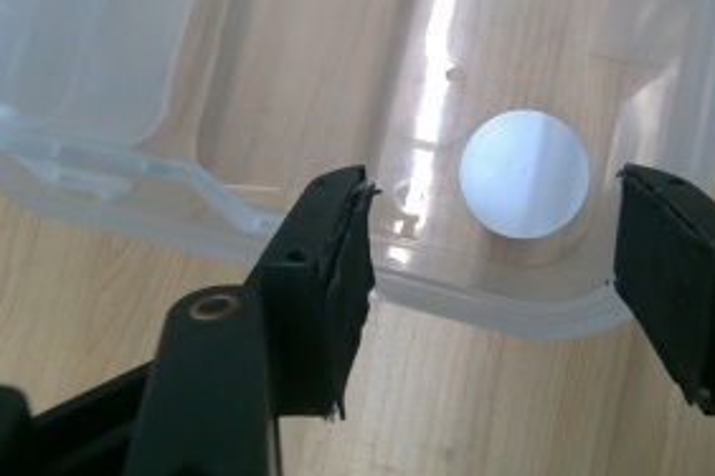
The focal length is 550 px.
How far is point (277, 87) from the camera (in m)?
0.240
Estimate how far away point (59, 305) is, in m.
0.246
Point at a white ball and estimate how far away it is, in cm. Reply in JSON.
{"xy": [526, 173], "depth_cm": 22.3}
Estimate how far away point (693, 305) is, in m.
0.077
